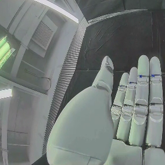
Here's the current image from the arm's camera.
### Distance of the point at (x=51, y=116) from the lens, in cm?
around 147.8 cm

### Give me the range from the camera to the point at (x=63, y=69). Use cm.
around 163.2 cm

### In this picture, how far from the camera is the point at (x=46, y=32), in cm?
around 212.5 cm

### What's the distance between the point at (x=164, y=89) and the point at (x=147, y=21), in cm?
around 70.1 cm

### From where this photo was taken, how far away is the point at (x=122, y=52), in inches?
around 30.4 in

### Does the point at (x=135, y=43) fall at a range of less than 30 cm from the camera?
no

